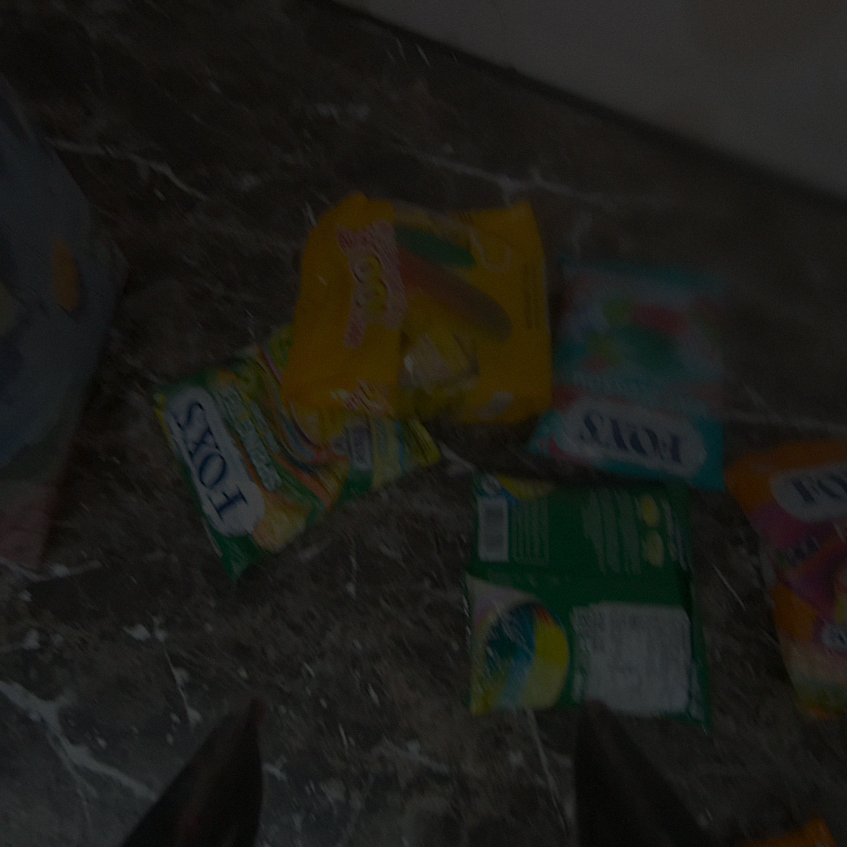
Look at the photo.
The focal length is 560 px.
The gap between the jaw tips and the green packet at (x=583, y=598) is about 26.8 cm.
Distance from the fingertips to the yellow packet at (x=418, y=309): 26.3 cm.
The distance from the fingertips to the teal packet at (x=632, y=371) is 32.5 cm.
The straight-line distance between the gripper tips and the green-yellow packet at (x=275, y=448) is 26.9 cm.
